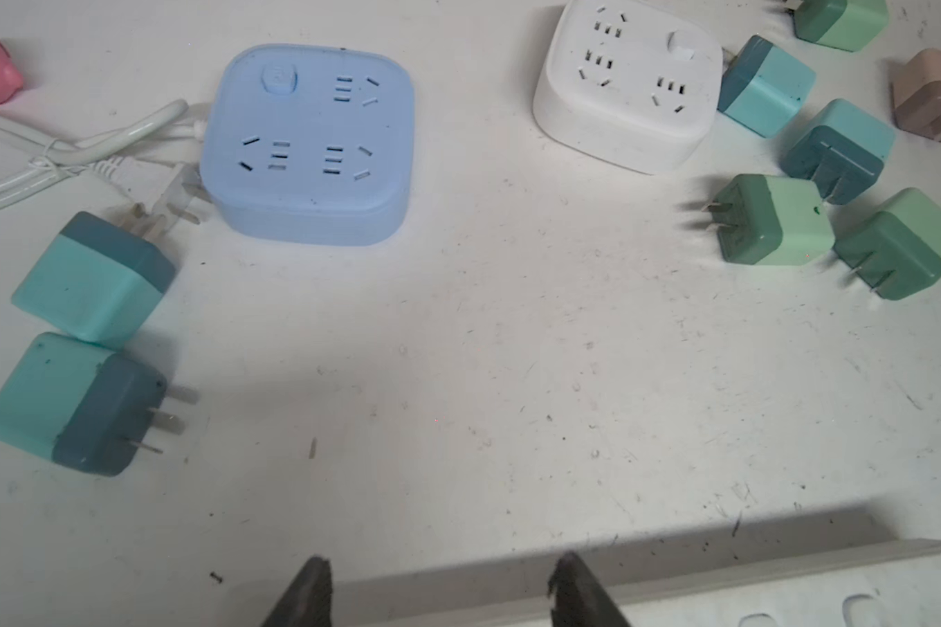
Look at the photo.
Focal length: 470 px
Is the gripper to the right or left of the teal plug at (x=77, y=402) in the image?
=> Right
After a forward step of 40 millimetres, would the gripper's fingertips sit beyond the teal plug?
=> No
